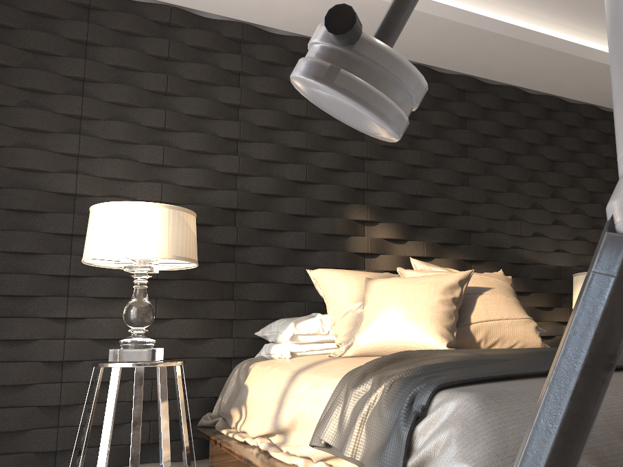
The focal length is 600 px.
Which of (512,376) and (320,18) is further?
(320,18)

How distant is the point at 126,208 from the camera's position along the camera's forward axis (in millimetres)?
2471

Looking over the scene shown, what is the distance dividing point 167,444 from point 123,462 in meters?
0.71

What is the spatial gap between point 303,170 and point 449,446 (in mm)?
2407

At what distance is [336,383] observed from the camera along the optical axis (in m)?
2.04

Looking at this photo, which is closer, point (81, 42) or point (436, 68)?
point (81, 42)

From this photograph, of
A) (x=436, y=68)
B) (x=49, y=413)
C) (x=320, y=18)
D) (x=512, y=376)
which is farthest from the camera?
(x=436, y=68)

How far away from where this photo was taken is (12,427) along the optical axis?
2.79 m

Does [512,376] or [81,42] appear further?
[81,42]

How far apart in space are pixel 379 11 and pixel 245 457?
2429 millimetres

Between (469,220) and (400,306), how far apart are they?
1.64 m

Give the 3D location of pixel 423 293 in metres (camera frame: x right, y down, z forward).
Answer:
(0.47, 0.25, 2.50)

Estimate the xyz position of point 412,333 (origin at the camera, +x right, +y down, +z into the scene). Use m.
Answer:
(0.41, 0.40, 2.40)

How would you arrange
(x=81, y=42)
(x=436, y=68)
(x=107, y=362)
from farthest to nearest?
1. (x=436, y=68)
2. (x=81, y=42)
3. (x=107, y=362)

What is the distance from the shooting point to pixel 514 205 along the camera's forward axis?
13.5 ft

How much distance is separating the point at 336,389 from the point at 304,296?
1.52m

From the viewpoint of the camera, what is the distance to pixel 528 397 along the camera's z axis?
1.40 meters

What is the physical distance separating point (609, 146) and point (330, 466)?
383 centimetres

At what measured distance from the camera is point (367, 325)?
2517mm

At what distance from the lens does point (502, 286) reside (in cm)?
280

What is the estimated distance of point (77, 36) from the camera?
3172mm

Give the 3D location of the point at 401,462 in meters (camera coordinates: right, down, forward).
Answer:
(0.22, 0.56, 1.45)

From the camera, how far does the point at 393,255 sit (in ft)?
12.0
